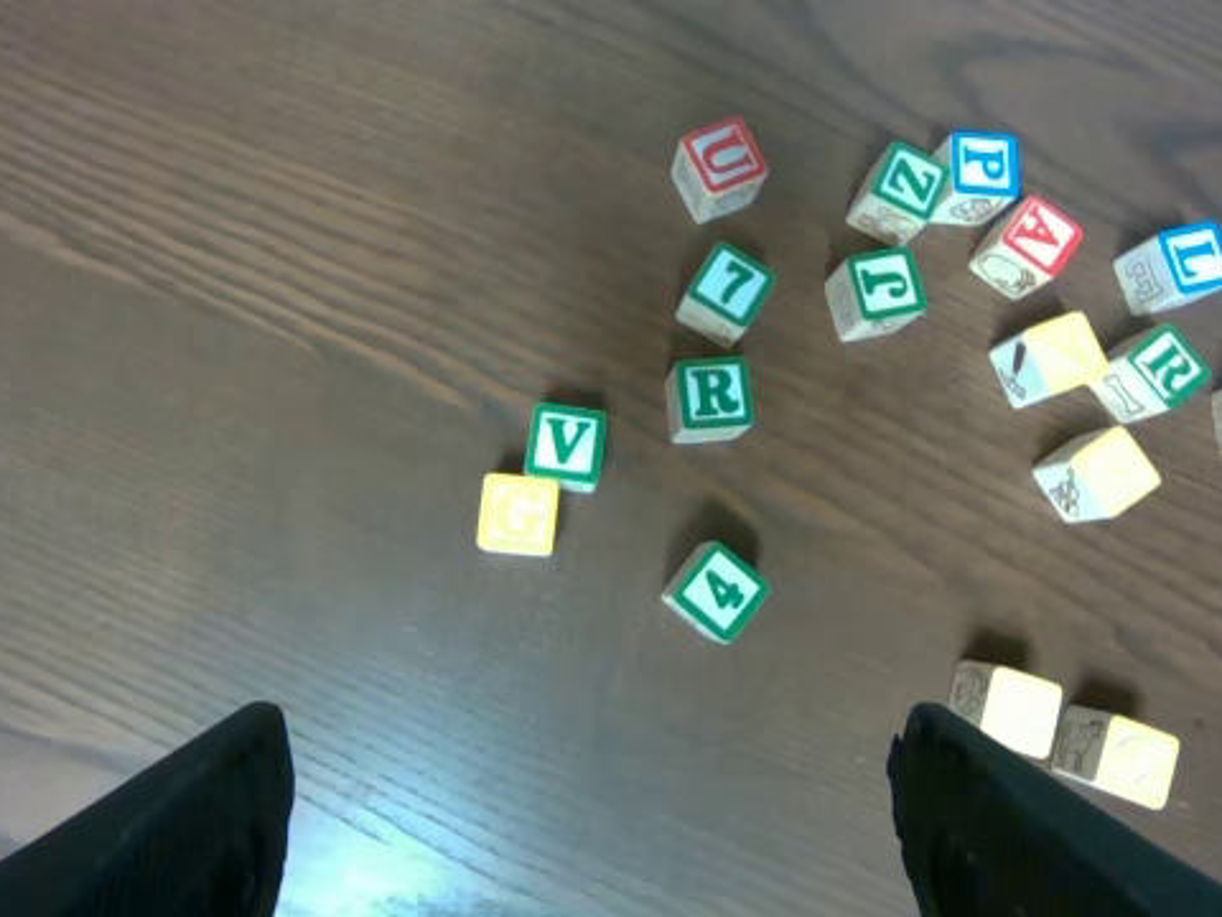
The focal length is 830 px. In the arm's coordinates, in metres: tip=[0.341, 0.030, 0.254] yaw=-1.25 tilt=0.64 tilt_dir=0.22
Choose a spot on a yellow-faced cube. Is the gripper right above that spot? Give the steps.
Yellow-faced cube: at (520, 497)
Going straight down, the gripper lands at: (534, 649)
Offset right in the image ≈ -0.008 m
Offset up in the image ≈ 0.061 m
Image right, in the arm's axes = (cos(yaw), sin(yaw)) = (cos(-1.25), sin(-1.25)) = (0.315, -0.949)
Image up, in the arm's axes = (-sin(yaw), cos(yaw)) = (0.949, 0.315)
Move = offset right · image right + offset up · image up = -0.008 · (0.315, -0.949) + 0.061 · (0.949, 0.315) = (0.055, 0.027) m
Target = tip + move = (0.341, 0.030) + (0.055, 0.027) = (0.396, 0.057) m
Length of the move = √(0.055² + 0.027²) = 0.061 m
Lined up (within 0.02 m)? 0.061 ≥ 0.02, so no
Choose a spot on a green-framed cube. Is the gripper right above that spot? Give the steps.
Green-framed cube: at (566, 429)
Going straight down, the gripper lands at: (534, 649)
Offset right in the image ≈ 0.009 m
Offset up in the image ≈ 0.089 m
Image right, in the arm's axes = (cos(yaw), sin(yaw)) = (cos(-1.25), sin(-1.25)) = (0.315, -0.949)
Image up, in the arm's axes = (-sin(yaw), cos(yaw)) = (0.949, 0.315)
Move = offset right · image right + offset up · image up = 0.009 · (0.315, -0.949) + 0.089 · (0.949, 0.315) = (0.087, 0.019) m
Target = tip + move = (0.341, 0.030) + (0.087, 0.019) = (0.428, 0.049) m
Length of the move = √(0.087² + 0.019²) = 0.089 m
Lined up (within 0.02 m)? 0.089 ≥ 0.02, so no
